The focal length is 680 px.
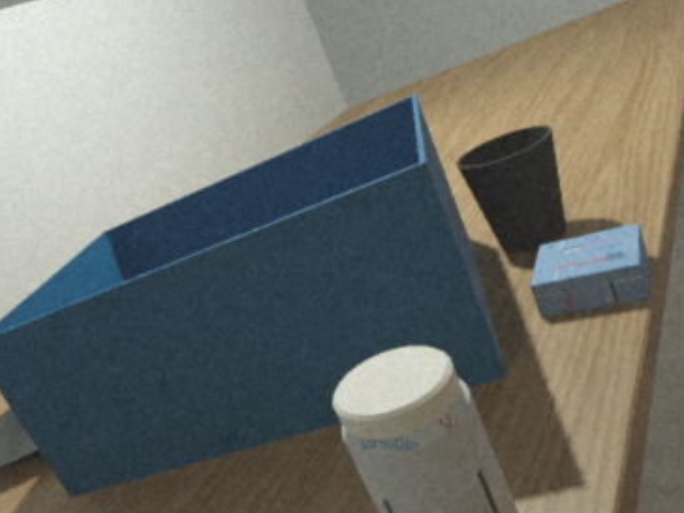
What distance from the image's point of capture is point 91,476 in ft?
1.890

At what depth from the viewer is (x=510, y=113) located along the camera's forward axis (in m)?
1.248

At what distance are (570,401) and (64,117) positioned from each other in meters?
1.141

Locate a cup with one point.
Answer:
(517, 186)

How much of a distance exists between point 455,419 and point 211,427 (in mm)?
285

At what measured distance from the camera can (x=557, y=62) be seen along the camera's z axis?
147.7 centimetres

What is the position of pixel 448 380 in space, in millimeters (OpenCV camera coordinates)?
(48, 57, 319)

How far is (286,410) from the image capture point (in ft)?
1.751

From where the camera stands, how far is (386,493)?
32.7 cm

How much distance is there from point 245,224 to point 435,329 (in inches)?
14.10

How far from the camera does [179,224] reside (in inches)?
31.54

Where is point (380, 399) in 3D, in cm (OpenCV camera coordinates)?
(1.8, 6.7, 32.2)

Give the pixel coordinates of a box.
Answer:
(590, 271)

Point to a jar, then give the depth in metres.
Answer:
(429,468), 0.315 metres

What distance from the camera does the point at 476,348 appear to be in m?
0.502

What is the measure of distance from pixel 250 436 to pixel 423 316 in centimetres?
17.6

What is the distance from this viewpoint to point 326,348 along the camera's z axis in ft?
1.677
